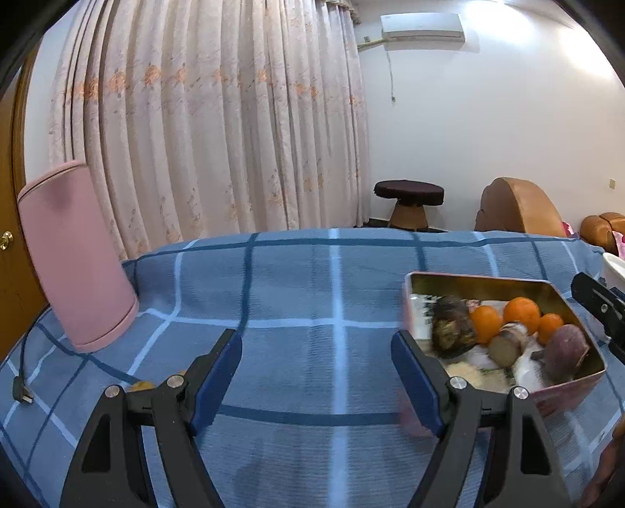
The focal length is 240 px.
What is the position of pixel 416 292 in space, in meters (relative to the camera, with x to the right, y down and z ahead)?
(0.109, 0.025, 0.241)

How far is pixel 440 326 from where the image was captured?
18.2cm

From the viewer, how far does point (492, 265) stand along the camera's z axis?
250mm

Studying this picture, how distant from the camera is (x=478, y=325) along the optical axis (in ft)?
0.596

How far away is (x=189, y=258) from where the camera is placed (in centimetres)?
29.1

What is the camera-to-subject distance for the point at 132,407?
0.178ft

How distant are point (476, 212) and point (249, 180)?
7.091 ft

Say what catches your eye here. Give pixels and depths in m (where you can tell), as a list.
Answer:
- tall pink cylinder (74, 257)
- blue checked cloth (296, 281): 0.273 m

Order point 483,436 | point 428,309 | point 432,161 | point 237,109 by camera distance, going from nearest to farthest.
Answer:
point 483,436 < point 428,309 < point 237,109 < point 432,161

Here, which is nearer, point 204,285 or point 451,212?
point 204,285

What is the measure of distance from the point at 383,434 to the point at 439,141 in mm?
2499

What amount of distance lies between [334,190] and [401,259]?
5.871ft

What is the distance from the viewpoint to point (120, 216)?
669 millimetres

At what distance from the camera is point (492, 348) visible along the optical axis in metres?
0.165

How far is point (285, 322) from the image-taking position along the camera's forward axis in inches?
9.60

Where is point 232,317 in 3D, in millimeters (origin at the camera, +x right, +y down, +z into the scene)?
(-93, 55, 257)

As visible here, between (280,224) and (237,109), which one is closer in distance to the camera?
(237,109)

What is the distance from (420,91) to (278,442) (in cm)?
262.9
